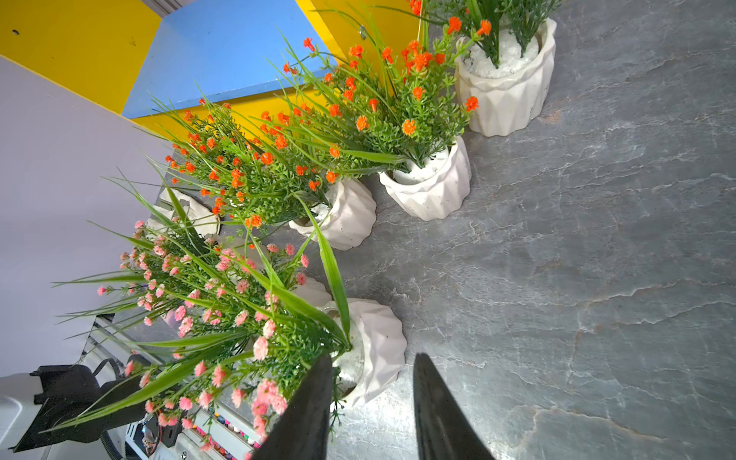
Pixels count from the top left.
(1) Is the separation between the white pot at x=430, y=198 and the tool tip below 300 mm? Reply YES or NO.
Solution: YES
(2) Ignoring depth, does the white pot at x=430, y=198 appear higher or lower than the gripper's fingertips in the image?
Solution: higher
